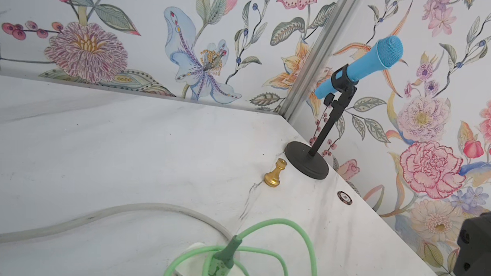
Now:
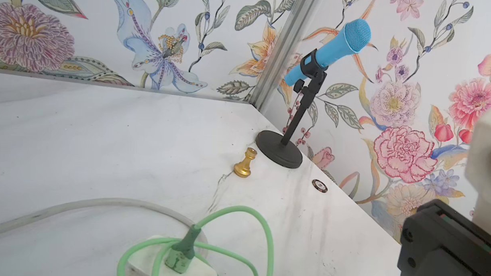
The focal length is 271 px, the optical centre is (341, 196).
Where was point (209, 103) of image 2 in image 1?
[242, 114]
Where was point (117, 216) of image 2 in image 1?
[159, 220]
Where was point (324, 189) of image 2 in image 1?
[349, 201]
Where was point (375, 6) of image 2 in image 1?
[407, 22]
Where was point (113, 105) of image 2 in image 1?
[157, 115]
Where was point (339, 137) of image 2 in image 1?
[364, 150]
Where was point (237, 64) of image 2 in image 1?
[270, 77]
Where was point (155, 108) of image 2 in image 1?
[195, 118]
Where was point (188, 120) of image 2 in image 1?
[224, 129]
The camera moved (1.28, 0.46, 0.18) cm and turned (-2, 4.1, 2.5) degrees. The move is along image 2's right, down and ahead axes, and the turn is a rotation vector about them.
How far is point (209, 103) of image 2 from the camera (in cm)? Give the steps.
Same point in image 1: (242, 114)
Lens distortion: small, but non-square pixels can throw off triangulation
Estimated depth ≈ 57.9 cm
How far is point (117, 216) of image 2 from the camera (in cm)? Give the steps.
Same point in image 1: (159, 220)
Lens distortion: small
With the camera's turn undone = (159, 220) rotated by (2, -4.1, -2.5) degrees = (131, 220)
Parallax in x = 131 - 117 = 14 px
Pixels from centre = 131 - 341 = -210 px
Depth = (focal length × move right - pixels from centre × move ahead) / parallax = (271 × 1.28 - (-210) × 0.18) / 14 = (346.88 - (-37.8)) / 14 = 384.68 / 14 = 27.5 cm
